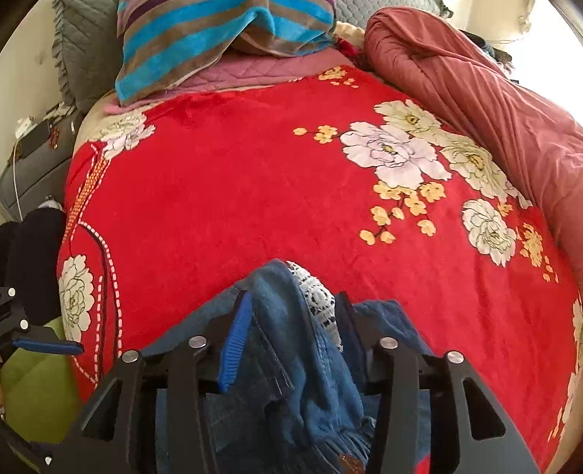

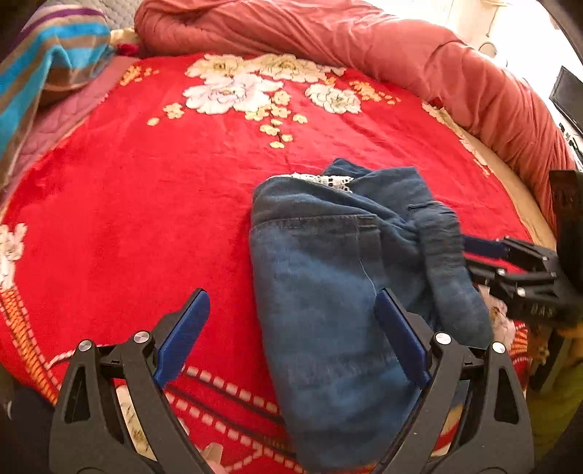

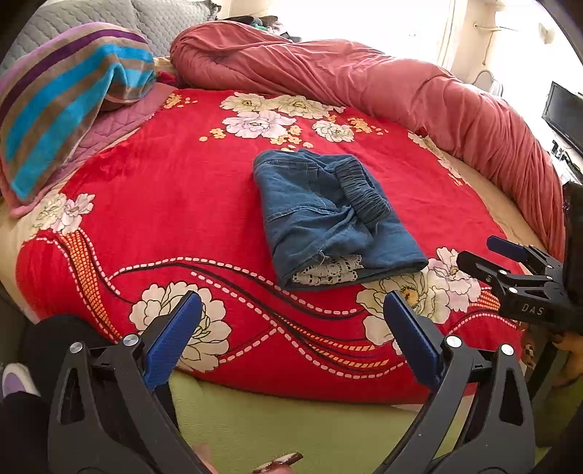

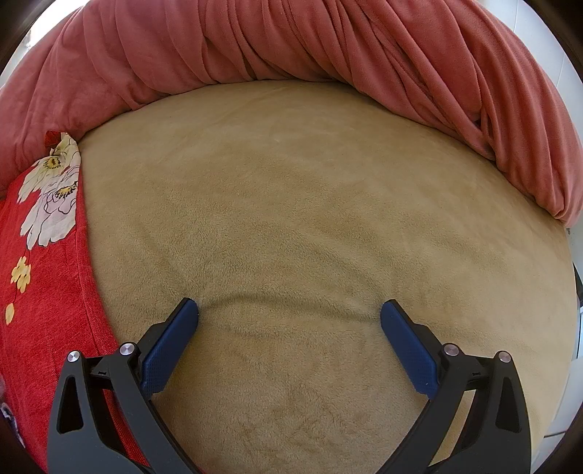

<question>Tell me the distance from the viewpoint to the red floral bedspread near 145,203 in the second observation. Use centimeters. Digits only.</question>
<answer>16.9</answer>
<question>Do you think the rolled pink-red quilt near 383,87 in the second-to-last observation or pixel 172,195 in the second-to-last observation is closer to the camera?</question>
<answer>pixel 172,195 in the second-to-last observation</answer>
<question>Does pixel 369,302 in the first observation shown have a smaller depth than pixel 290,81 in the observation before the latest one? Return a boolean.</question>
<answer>True</answer>
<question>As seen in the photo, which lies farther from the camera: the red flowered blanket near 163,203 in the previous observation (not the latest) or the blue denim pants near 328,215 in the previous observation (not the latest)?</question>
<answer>red flowered blanket</answer>
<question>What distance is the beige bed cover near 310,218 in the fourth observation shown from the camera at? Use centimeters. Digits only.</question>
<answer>12.3</answer>
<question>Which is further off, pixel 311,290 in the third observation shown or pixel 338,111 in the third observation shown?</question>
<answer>pixel 338,111 in the third observation shown</answer>
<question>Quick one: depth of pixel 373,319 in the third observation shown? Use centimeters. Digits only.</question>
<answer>19.6</answer>
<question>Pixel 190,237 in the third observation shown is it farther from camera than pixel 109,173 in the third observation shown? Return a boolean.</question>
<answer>False</answer>
